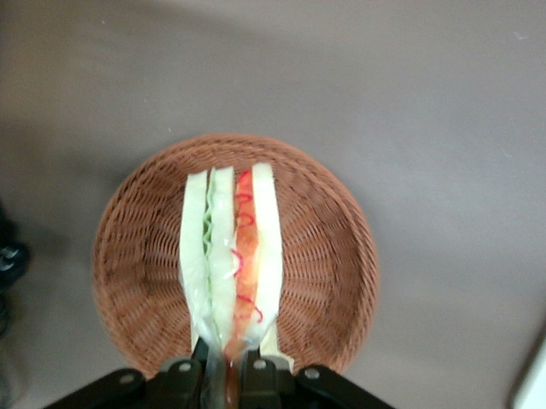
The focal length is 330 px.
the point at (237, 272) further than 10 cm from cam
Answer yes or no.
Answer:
Yes
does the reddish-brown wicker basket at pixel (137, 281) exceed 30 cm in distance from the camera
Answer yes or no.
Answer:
Yes
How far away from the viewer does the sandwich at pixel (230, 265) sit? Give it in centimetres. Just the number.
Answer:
13.6
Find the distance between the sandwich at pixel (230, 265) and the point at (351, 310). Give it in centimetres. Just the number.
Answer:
24.0
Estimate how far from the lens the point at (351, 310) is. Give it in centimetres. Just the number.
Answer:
34.0
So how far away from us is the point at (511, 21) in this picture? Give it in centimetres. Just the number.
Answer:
33.7
